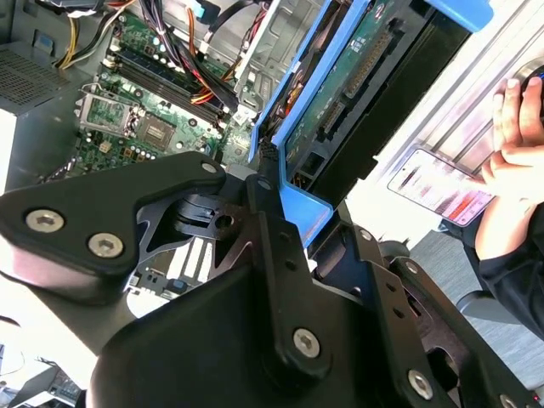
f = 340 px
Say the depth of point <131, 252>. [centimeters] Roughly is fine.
About 7 cm from the camera.
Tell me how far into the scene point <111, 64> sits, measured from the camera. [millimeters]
Around 389 mm.
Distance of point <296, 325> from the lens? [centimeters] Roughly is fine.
Roughly 7 cm.
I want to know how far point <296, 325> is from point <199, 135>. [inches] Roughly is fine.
Roughly 16 in.
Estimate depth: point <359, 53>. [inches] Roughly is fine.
Looks like 4 in.
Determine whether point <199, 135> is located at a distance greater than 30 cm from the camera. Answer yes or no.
yes
